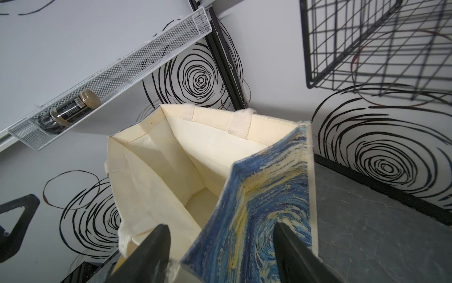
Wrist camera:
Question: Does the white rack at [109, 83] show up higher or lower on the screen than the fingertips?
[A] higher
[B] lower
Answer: A

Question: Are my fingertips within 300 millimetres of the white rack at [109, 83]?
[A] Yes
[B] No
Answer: B

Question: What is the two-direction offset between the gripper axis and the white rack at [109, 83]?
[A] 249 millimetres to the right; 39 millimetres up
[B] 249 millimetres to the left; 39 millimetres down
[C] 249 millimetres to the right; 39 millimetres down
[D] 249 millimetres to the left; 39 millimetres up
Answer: D

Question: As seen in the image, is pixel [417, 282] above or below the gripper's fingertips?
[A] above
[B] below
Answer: B

